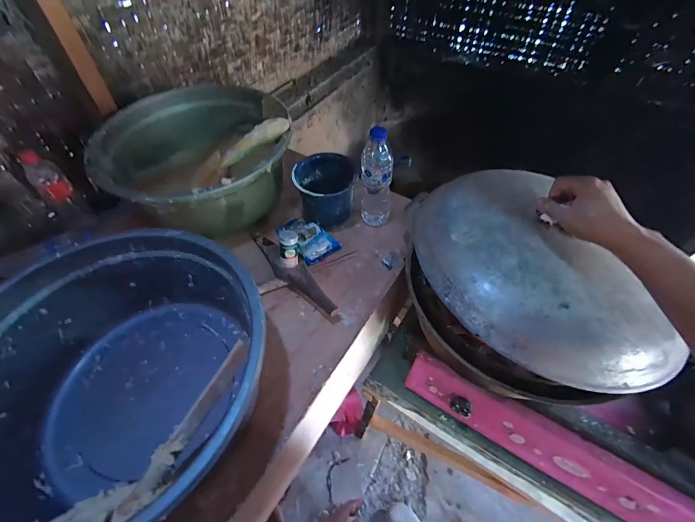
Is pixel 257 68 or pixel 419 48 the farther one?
pixel 419 48

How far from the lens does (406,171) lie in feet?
6.53

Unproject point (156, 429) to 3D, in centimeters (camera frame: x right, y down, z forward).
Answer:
(-31.2, 27.5, 52.1)

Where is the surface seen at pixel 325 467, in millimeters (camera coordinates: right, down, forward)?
(-87, 824, 1273)

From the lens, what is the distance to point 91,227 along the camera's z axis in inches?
34.00

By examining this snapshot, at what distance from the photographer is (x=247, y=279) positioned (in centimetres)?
46.5

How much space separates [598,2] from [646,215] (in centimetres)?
92.7

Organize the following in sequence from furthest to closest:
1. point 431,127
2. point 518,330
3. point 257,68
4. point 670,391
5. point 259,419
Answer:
point 431,127 → point 257,68 → point 670,391 → point 259,419 → point 518,330

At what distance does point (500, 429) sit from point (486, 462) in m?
0.08

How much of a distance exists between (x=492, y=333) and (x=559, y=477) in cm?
51.7

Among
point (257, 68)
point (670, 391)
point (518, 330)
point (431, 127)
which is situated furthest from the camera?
point (431, 127)

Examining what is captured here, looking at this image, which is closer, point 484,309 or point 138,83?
point 484,309

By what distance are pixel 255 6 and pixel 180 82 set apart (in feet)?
1.22

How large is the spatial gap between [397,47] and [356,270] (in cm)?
150.8

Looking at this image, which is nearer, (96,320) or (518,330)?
(518,330)

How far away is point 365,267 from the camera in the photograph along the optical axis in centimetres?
69.0

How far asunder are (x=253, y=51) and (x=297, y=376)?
1145 millimetres

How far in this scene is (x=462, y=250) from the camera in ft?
1.60

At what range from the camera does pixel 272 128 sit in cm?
68.6

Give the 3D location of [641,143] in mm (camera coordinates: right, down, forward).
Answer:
(1325, -527, 1434)

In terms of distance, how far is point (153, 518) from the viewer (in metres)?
0.31

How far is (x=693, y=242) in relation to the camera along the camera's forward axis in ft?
4.49

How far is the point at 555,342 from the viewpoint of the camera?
0.42 m
